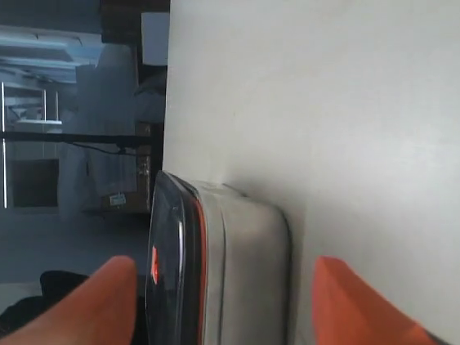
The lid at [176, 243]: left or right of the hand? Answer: I'd say left.
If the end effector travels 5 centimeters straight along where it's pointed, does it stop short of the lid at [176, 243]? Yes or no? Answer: Yes
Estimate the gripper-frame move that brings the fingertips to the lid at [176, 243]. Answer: You'd move 2.9 centimeters left, 4.7 centimeters down and 11.0 centimeters forward.
